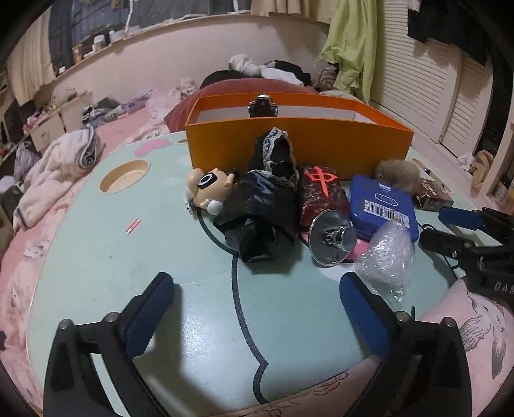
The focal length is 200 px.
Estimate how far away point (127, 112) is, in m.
0.994
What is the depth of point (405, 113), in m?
0.647
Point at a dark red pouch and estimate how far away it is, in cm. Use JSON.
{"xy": [321, 195], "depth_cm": 13.2}
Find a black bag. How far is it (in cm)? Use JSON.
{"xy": [260, 211], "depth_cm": 10.9}
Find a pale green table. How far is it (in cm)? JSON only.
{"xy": [128, 256], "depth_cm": 12.6}
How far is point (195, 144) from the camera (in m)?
0.141
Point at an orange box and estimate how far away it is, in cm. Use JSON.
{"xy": [298, 144], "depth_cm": 15.2}
